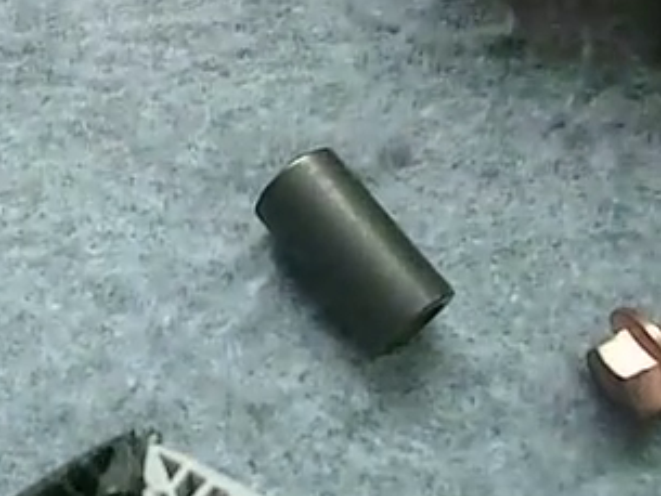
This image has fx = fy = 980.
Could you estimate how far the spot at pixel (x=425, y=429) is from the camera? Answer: Depth: 16.9 cm.
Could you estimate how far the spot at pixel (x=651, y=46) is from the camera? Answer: Depth: 20.2 cm.
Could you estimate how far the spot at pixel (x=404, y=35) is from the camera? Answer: Depth: 19.9 cm.
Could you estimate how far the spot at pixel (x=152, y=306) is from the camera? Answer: Depth: 17.3 cm.
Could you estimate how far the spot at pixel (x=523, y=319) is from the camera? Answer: Depth: 17.8 cm.
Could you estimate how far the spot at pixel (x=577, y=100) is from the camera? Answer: Depth: 19.6 cm.
